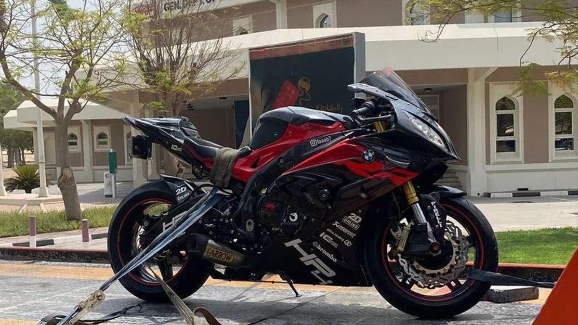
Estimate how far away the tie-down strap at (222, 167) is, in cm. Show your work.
Endpoints: (229, 147), (216, 186)
Real size: about 32.3 cm
Size in pixels = sqrt((229 - 216)^2 + (186 - 147)^2) = 41 px
Focal length: about 620 px
Distance = focal length * real size / size in pixels = 620 * 32.3 / 41 = 488.4 cm
